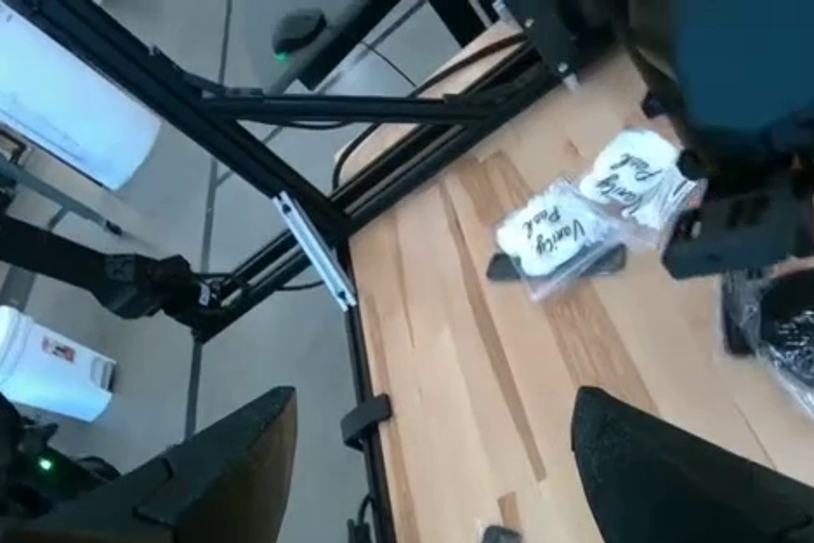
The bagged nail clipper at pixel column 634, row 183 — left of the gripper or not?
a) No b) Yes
a
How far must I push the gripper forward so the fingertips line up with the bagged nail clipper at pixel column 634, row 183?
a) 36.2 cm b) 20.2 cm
a
